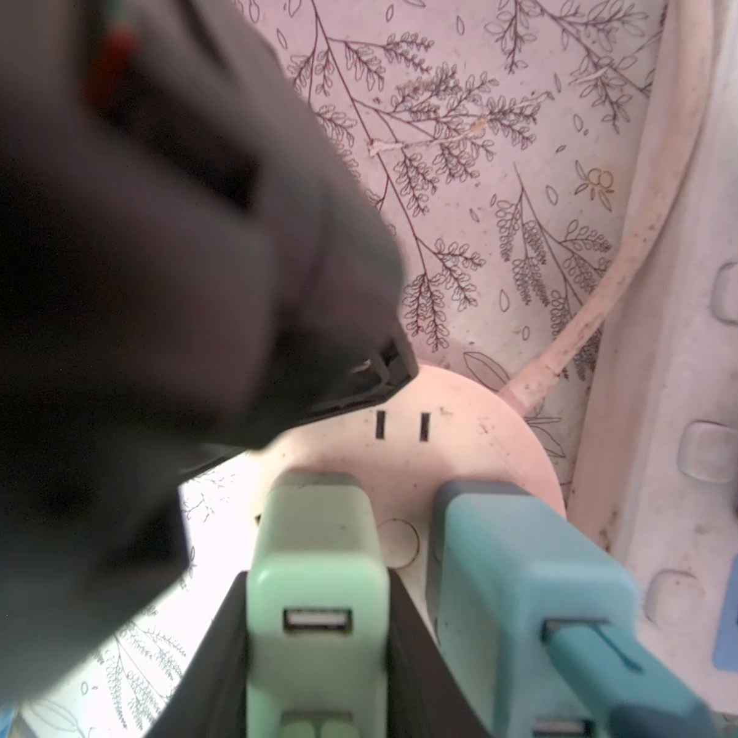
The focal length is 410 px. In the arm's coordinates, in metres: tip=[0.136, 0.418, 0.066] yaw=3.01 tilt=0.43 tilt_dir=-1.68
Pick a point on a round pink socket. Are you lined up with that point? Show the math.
Round pink socket: at (454, 416)
Going straight down, the gripper lands at: (311, 595)
Gap right in the picture ~ 0.041 m
Gap up in the picture ~ 0.035 m
Picture right, in the arm's axes = (cos(yaw), sin(yaw)) = (cos(3.01), sin(3.01)) = (-0.991, 0.131)
Picture up, in the arm's axes = (-sin(yaw), cos(yaw)) = (-0.131, -0.991)
Move = gap right * picture right + gap up * picture up = 0.041 * (-0.991, 0.131) + 0.035 * (-0.131, -0.991) = (-0.045, -0.029) m
Target = tip + move = (0.136, 0.418) + (-0.045, -0.029) = (0.091, 0.389) m
Length of the move = sqrt((-0.045)**2 + (-0.029)**2) = 0.054 m
Lined up (within 0.02 m)? 0.054 >= 0.02, so no
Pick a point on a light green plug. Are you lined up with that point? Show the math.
Light green plug: at (316, 531)
Going straight down, the gripper lands at: (311, 595)
Gap right in the picture ~ 0.001 m
Gap up in the picture ~ 0.019 m
Picture right, in the arm's axes = (cos(yaw), sin(yaw)) = (cos(3.01), sin(3.01)) = (-0.991, 0.131)
Picture up, in the arm's axes = (-sin(yaw), cos(yaw)) = (-0.131, -0.991)
Move = gap right * picture right + gap up * picture up = 0.001 * (-0.991, 0.131) + 0.019 * (-0.131, -0.991) = (-0.003, -0.019) m
Target = tip + move = (0.136, 0.418) + (-0.003, -0.019) = (0.133, 0.399) m
Length of the move = sqrt((-0.003)**2 + (-0.019)**2) = 0.019 m
Lined up (within 0.02 m)? 0.019 < 0.02, so yes
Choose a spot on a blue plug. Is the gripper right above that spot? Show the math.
Blue plug: at (519, 575)
Going straight down, the gripper lands at: (311, 595)
Gap right in the picture ~ 0.039 m
Gap up in the picture ~ 0.013 m
Picture right, in the arm's axes = (cos(yaw), sin(yaw)) = (cos(3.01), sin(3.01)) = (-0.991, 0.131)
Picture up, in the arm's axes = (-sin(yaw), cos(yaw)) = (-0.131, -0.991)
Move = gap right * picture right + gap up * picture up = 0.039 * (-0.991, 0.131) + 0.013 * (-0.131, -0.991) = (-0.040, -0.008) m
Target = tip + move = (0.136, 0.418) + (-0.040, -0.008) = (0.096, 0.410) m
Length of the move = sqrt((-0.040)**2 + (-0.008)**2) = 0.041 m
Lined up (within 0.02 m)? 0.041 >= 0.02, so no
